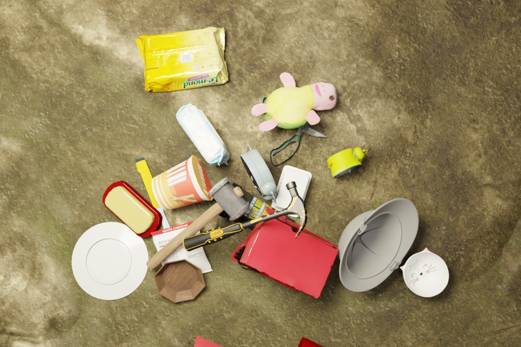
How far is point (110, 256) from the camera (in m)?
1.182
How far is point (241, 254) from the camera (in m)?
1.158
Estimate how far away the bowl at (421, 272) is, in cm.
115.5
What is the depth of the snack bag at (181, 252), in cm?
117.3
